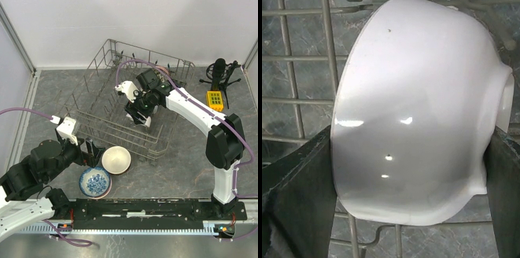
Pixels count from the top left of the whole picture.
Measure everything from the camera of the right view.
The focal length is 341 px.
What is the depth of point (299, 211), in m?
0.090
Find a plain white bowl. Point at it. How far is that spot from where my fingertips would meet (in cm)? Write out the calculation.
Where the fingertips would meet: pixel (413, 131), depth ≈ 15.0 cm
Plain white bowl: pixel (415, 107), depth ≈ 11.9 cm
Ahead = object depth − fingertip depth = 11.9 − 15.0 = -3.1 cm
Right of the fingertips ≈ 0.1 cm
Down from the fingertips ≈ -1.2 cm
Straight-line distance = √(ahead² + right² + down²) = √((-3.1)² + 0.1² + (-1.2)²) = 3.3 cm
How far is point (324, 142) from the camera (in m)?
0.119
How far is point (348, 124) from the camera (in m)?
0.120
